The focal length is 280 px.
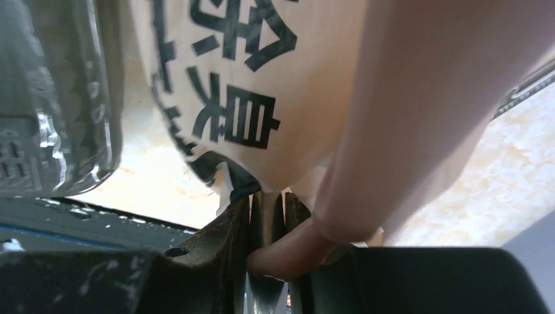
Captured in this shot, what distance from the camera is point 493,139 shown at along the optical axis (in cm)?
30.8

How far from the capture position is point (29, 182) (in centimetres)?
19.3

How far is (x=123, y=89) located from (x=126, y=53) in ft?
0.104

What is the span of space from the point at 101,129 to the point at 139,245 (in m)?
0.230

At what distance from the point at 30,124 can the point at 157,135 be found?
108mm

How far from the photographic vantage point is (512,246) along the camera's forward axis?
45.0 cm

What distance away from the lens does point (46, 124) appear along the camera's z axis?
163mm

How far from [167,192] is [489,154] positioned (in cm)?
37.2

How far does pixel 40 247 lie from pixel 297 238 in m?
0.414

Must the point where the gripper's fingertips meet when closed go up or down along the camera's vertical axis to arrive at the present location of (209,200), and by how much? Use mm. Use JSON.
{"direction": "down", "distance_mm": 28}

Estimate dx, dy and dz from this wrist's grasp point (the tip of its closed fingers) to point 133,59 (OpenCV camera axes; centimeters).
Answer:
(-11.3, -10.1, 7.9)

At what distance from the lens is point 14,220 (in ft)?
1.064

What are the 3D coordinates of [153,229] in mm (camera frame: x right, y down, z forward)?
(-155, 89, 352)

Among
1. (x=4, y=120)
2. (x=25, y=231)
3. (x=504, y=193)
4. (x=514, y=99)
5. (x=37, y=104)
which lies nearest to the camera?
(x=37, y=104)

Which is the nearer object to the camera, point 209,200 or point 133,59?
point 133,59

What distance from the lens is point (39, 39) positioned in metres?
0.132

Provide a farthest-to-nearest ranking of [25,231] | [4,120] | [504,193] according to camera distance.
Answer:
[504,193] > [25,231] > [4,120]

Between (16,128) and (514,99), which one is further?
(514,99)

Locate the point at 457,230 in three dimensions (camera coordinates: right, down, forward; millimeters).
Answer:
(262, 104, 408)

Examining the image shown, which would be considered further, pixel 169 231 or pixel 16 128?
pixel 169 231

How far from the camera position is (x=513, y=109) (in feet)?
0.939

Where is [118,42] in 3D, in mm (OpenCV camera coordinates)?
(-125, -92, 220)

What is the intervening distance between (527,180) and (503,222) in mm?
82

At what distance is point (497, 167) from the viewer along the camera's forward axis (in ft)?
1.099

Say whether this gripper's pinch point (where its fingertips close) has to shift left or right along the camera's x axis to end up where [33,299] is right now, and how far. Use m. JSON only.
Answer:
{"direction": "left", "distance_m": 0.022}

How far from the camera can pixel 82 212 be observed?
328 mm

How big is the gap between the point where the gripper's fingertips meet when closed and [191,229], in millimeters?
249
